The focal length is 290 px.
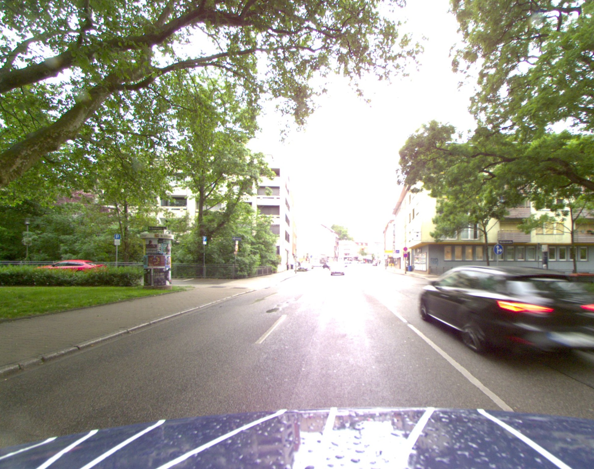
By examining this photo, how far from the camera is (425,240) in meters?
31.8

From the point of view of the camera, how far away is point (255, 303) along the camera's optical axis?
11.8 m

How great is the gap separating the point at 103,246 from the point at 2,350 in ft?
86.2

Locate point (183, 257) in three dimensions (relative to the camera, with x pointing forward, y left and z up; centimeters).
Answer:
(2687, 966, -215)

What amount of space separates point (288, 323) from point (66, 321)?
5.94 m

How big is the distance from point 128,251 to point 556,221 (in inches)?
1649

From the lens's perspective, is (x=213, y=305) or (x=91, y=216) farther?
(x=91, y=216)

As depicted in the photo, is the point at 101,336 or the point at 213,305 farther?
the point at 213,305

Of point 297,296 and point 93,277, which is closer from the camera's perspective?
point 297,296

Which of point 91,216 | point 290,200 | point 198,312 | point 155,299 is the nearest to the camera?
point 198,312

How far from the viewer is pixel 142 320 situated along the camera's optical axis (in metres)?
8.61

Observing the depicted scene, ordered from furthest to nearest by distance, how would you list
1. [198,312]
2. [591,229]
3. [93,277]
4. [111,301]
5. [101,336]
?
1. [591,229]
2. [93,277]
3. [111,301]
4. [198,312]
5. [101,336]

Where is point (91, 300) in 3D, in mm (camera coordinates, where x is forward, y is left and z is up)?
(11061, 7126, -2421)

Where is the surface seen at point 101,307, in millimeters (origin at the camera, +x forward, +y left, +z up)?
(10342, 6390, -2484)

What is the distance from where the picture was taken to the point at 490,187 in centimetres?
2023

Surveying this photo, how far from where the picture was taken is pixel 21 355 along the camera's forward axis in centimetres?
564

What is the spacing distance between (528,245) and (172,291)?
124ft

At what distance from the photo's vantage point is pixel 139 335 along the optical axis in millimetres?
7270

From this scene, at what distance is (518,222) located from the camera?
31158 mm

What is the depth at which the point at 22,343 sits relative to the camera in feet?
21.1

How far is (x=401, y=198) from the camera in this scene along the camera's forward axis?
60.8 meters

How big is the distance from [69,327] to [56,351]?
7.19ft

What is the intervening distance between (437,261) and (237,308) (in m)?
28.9
